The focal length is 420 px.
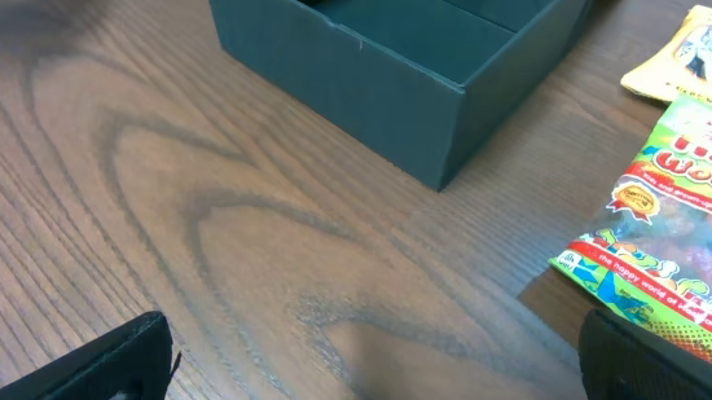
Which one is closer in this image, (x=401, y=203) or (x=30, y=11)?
(x=401, y=203)

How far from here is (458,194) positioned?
25.2 cm

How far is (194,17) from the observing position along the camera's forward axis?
0.354 metres

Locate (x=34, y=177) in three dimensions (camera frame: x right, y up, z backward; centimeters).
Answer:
(-19.4, 1.3, -25.8)

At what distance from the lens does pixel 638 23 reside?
1.178 feet

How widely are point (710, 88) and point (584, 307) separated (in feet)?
0.621

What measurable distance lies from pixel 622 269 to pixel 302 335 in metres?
0.159

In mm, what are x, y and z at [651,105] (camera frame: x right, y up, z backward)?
(218, 70, -298)

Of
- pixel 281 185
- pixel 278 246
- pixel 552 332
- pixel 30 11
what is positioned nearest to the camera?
pixel 552 332

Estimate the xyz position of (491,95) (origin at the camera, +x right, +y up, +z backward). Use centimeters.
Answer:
(7.5, 5.8, -22.8)

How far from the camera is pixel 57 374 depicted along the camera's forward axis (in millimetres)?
69

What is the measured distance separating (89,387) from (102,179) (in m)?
0.218

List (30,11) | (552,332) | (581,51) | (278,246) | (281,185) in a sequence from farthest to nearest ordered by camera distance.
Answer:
(30,11), (581,51), (281,185), (278,246), (552,332)

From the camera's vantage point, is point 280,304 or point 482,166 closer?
point 280,304

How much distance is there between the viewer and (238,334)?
8.09 inches

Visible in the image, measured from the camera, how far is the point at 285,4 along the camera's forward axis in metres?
0.231

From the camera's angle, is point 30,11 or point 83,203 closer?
point 83,203

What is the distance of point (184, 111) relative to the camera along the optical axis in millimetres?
290

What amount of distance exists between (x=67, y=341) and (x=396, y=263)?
0.164 metres

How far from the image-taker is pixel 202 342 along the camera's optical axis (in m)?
0.203

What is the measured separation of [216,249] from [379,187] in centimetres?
9.9

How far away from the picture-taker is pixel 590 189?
0.255 m

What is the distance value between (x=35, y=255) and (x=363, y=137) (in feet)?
0.634
